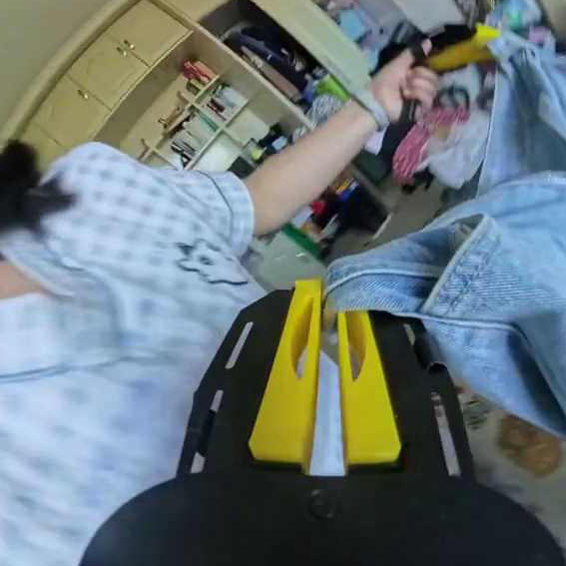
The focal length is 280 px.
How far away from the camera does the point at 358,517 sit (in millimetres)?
40

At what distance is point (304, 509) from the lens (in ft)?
0.140

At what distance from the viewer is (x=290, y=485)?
4.7cm

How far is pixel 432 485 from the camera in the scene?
0.042m

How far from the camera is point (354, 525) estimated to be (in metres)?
0.039

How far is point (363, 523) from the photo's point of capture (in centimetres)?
3.9

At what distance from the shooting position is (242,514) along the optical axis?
0.043m
